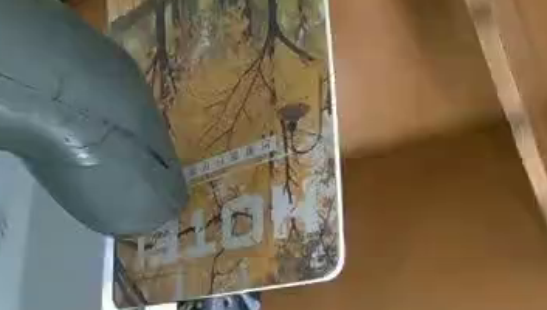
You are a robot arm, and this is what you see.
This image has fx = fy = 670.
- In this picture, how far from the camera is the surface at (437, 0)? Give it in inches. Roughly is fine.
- roughly 7 inches
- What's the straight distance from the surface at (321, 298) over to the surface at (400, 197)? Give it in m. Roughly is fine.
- roughly 0.03 meters
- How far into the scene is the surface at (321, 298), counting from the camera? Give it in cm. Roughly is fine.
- roughly 19 centimeters
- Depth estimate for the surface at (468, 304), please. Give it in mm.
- roughly 170 millimeters
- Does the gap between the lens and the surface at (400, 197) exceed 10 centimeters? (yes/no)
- yes
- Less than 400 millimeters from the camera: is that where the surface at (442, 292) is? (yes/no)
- yes
